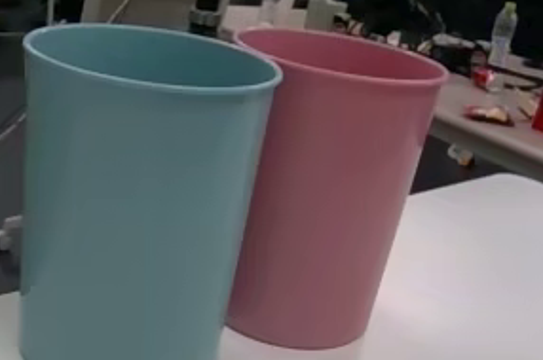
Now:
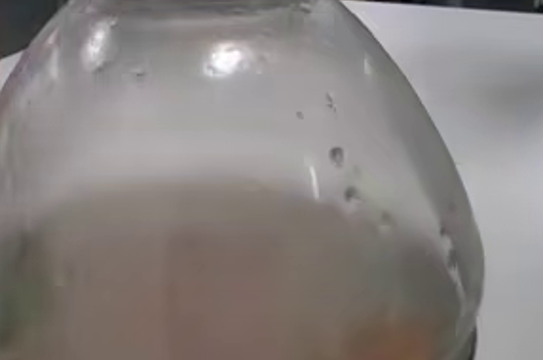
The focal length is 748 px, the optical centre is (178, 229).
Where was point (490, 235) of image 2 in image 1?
out of view
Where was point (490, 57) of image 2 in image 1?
out of view
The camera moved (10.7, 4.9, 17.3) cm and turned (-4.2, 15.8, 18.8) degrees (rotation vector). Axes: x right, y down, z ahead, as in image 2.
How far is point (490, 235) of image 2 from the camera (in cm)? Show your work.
Match in image 1: out of view, so can't triangulate
Depth by eye ≈ 38.8 cm
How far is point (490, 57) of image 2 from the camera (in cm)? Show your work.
Match in image 1: out of view, so can't triangulate
Depth by eye ≈ 66.2 cm
